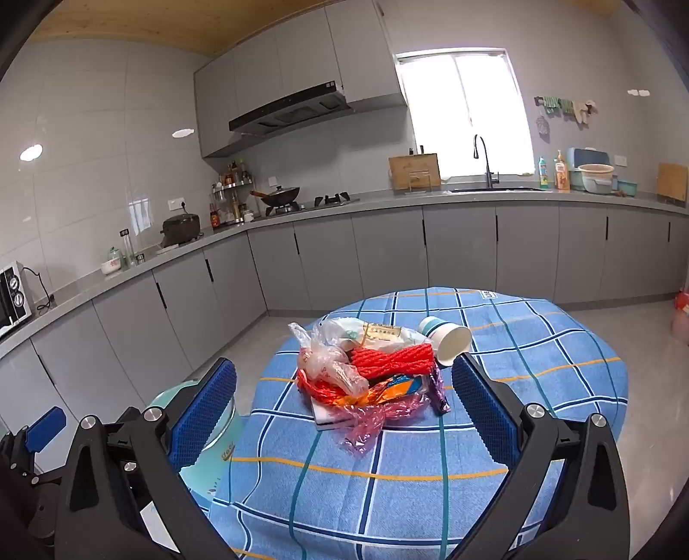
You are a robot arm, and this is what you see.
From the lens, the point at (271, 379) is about 16.8 inches away.
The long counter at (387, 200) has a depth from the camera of 57.1 inches.
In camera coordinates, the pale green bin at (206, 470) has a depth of 12.0 inches.
